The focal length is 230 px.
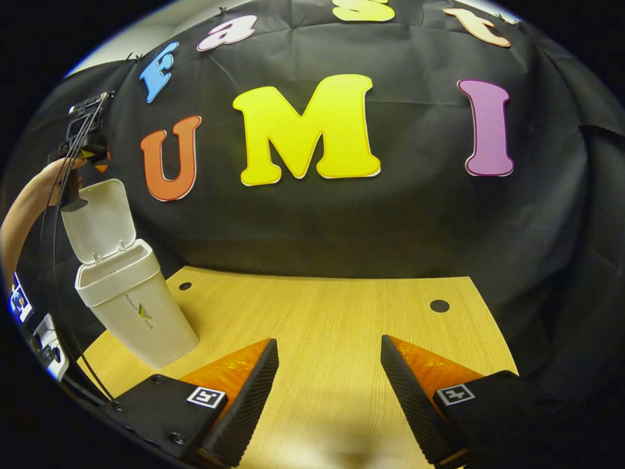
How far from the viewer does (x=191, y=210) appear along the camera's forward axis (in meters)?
0.647

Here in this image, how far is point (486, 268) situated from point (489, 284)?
0.085m

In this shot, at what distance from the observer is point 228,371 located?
0.095 m

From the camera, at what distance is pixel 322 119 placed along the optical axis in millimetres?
460

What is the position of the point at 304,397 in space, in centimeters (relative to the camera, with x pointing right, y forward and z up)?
(-2.2, 30.3, -33.1)

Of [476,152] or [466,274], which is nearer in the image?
[476,152]

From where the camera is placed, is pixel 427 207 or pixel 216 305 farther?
pixel 216 305

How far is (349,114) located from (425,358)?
1.711 feet

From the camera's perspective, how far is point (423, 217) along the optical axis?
1.647 ft

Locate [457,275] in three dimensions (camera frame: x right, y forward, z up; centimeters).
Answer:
(43.5, 56.3, -13.6)

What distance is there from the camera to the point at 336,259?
626 mm

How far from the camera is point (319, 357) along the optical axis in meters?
0.399

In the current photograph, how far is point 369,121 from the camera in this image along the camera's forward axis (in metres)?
0.436

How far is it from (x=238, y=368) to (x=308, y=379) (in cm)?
33.7

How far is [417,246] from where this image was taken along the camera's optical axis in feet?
1.795

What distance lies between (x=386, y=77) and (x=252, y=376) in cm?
62.3

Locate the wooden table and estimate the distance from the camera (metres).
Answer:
(329, 319), 0.511 metres

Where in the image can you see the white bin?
[137, 309]

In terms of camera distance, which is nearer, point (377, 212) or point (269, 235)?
point (377, 212)
